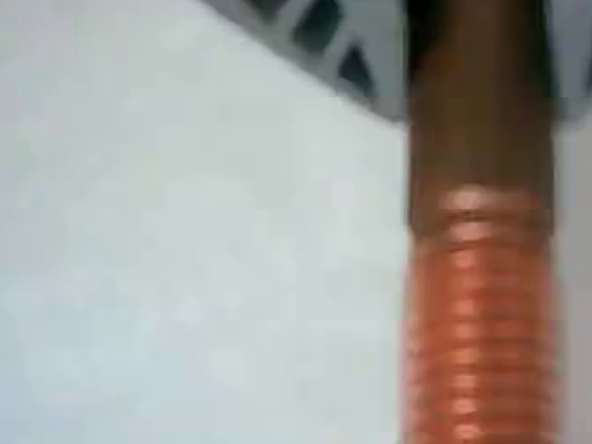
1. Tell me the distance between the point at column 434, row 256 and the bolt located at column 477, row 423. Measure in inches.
Approximately 0.8 inches.
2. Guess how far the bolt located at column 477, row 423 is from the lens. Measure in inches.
Approximately 3.5 inches.
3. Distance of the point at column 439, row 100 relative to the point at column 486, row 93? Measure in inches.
Approximately 0.2 inches.
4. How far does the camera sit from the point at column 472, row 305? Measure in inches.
Approximately 3.6 inches.
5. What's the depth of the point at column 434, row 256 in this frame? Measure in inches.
Approximately 3.7 inches.
